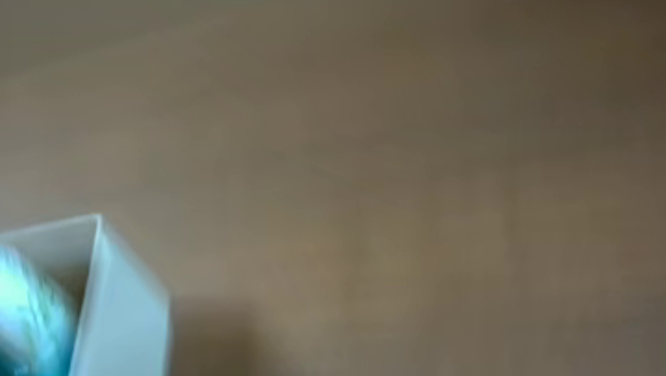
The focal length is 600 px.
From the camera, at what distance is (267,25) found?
2.068ft

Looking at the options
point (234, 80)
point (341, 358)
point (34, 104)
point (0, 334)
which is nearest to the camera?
point (0, 334)

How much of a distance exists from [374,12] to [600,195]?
0.288m

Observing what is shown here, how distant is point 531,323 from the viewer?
1.206ft

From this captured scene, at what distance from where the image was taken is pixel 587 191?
41.9cm

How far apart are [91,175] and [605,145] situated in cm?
42.5

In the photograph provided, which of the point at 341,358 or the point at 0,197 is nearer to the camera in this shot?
the point at 341,358

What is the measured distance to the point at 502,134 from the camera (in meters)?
0.466

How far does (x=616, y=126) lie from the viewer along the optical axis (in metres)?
0.449

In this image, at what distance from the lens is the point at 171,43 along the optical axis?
2.121 ft

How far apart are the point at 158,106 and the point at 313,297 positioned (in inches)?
11.16

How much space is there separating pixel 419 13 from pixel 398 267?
10.99 inches

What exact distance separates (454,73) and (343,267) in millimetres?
203

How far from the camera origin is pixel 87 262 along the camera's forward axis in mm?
365

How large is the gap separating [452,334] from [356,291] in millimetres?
69

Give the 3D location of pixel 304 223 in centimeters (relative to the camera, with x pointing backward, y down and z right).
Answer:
(-45.2, 2.7, -2.3)

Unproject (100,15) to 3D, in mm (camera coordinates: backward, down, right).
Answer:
(-611, -180, -243)

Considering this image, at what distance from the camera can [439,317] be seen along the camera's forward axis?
15.01 inches

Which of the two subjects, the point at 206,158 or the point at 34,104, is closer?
the point at 206,158

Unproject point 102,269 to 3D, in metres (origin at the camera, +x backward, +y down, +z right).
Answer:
(-0.330, 0.047, -0.132)

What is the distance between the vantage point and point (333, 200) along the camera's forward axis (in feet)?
1.509

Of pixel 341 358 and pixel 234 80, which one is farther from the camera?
pixel 234 80

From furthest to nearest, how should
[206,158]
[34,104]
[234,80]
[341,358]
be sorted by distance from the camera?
[34,104]
[234,80]
[206,158]
[341,358]
